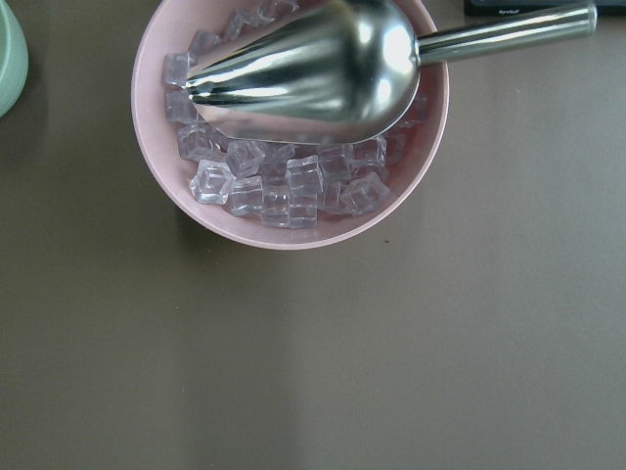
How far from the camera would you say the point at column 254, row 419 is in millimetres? approximately 373 mm
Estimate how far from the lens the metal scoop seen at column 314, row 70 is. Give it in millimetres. approximately 269 mm
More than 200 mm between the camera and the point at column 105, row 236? yes
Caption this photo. A metal scoop lies across a pink bowl of clear cubes.
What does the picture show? A shiny metal scoop rests on clear, ice-like cubes in a pink bowl on a plain brownish-grey surface, with parts of a pale green object and a black object at the edges.
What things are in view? Metal scoop, pink bowl, clear cubes, part of a pale green object, part of a black object, tabletop
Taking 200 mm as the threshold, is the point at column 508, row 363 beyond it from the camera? yes
